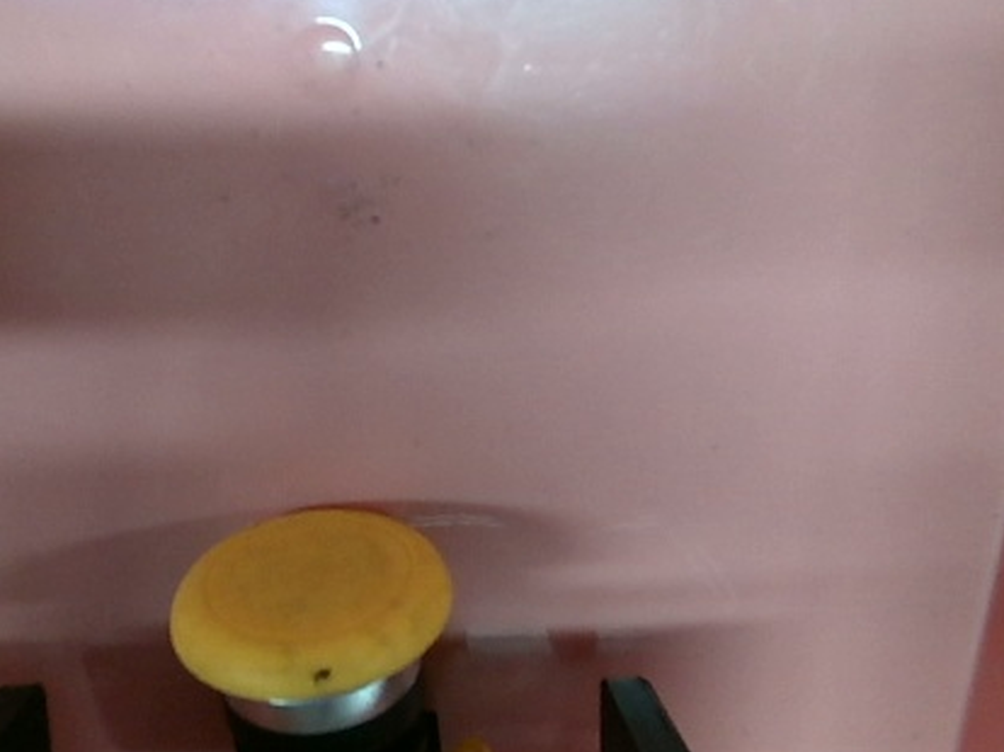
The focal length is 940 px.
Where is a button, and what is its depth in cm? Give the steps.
Pixel: (316, 614)
Opposite edges: (172, 635), (446, 574)
Span in the image = sqrt((446 - 172)^2 + (635 - 574)^2) = 281 px
Physical span ≈ 3.9 cm
Distance from the camera = focal length * physical span / span in the image = 940 * 3.9 / 281 = 13.0 cm
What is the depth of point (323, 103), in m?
0.127
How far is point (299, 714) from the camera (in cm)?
12.7
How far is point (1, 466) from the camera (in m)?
0.143
